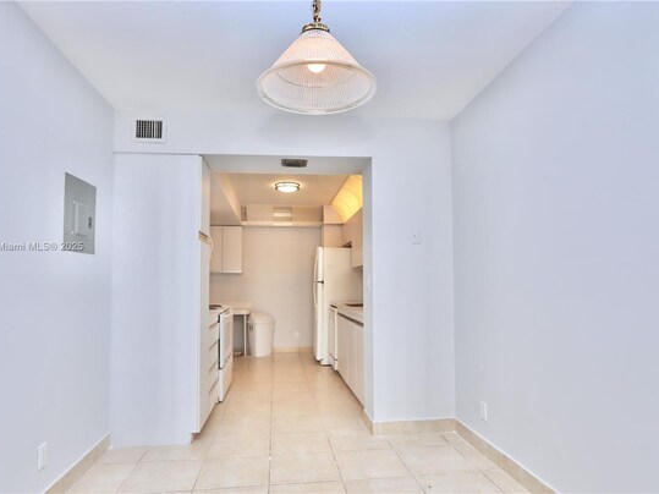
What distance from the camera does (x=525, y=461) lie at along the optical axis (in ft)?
7.38

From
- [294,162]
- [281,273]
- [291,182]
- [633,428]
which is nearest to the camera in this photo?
[633,428]

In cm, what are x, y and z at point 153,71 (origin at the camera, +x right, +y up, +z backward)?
(-101, 100, -238)

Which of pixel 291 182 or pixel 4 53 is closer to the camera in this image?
pixel 4 53

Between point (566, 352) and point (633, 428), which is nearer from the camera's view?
point (633, 428)

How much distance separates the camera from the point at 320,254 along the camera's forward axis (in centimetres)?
568

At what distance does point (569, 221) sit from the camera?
1.92 metres

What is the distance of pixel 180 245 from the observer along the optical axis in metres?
2.90

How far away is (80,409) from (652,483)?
269 centimetres

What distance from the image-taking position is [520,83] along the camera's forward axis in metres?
2.31

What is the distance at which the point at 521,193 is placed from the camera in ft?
7.49

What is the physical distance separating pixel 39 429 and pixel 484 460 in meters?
2.43

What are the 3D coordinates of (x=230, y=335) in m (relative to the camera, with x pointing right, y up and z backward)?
(-1.04, -0.93, -4.40)

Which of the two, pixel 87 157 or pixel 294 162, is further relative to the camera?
pixel 294 162

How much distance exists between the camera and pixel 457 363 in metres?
3.05

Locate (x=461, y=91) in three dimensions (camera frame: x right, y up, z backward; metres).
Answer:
(0.84, 0.99, -2.71)

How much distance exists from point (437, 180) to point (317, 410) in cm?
215

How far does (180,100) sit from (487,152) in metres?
2.01

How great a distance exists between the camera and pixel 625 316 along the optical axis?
5.30 ft

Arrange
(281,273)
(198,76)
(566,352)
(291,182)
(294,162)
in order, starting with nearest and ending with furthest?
1. (566,352)
2. (198,76)
3. (294,162)
4. (291,182)
5. (281,273)

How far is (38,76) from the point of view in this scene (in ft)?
6.43

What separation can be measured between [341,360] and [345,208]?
2100mm

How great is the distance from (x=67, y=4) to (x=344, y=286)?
444cm
